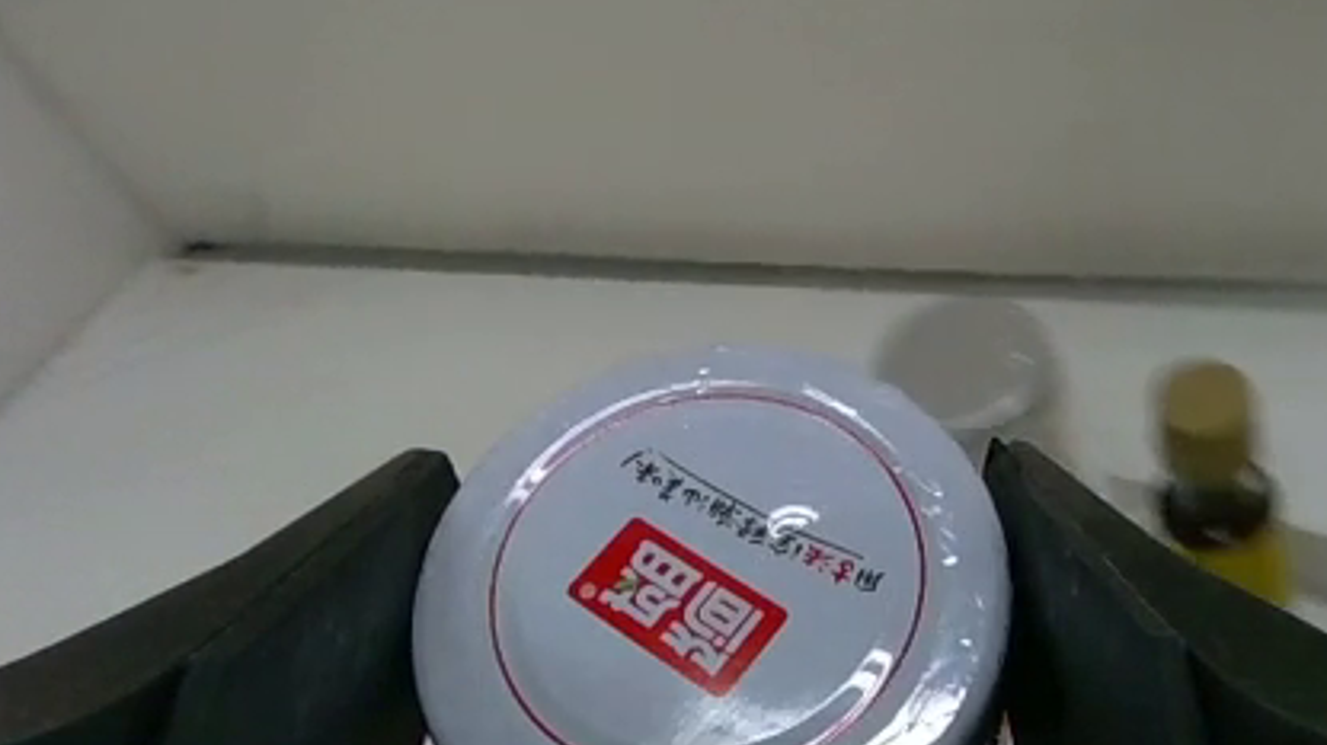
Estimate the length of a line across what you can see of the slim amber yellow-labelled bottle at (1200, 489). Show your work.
Actual size ≈ 3.2 cm
Edges: (1159, 497), (1269, 477)
Apparent size = sqrt((1269 - 1159)^2 + (497 - 477)^2) = 112 px
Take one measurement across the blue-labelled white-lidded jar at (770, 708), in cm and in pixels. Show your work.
Actual size ≈ 5.1 cm
Edges: (426, 708), (996, 708)
Apparent size = 996 - 426 = 570 px
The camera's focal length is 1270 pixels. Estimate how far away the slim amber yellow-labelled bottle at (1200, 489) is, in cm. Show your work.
Distance = focal length * actual size / apparent size = 1270 * 3.2 / 112 = 36.3 cm
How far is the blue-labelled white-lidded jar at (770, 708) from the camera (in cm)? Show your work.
Distance = focal length * actual size / apparent size = 1270 * 5.1 / 570 = 11.4 cm
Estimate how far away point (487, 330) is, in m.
0.74
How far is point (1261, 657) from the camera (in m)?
0.08
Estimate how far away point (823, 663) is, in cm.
11.2
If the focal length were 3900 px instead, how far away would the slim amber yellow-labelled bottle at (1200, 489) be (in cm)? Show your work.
Distance = focal length * actual size / apparent size = 3900 * 3.2 / 112 = 111.4 cm
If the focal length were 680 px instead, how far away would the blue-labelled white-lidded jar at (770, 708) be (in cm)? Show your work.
Distance = focal length * actual size / apparent size = 680 * 5.1 / 570 = 6.1 cm
